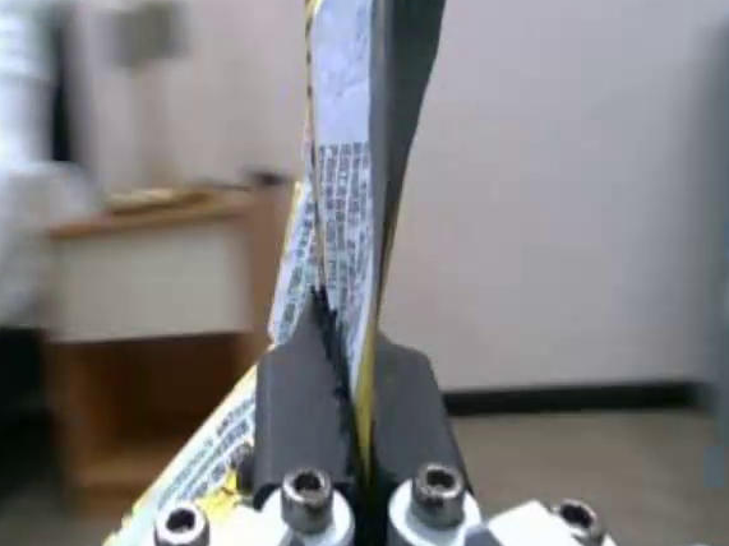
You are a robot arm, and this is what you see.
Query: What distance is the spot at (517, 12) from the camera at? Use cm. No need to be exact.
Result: 134 cm
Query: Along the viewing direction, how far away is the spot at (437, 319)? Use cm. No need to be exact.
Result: 142 cm
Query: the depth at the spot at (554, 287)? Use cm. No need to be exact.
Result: 139 cm
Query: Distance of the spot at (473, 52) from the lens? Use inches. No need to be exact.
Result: 53 in
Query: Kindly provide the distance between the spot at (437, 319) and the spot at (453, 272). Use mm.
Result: 86 mm
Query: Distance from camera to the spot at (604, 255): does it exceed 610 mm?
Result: yes
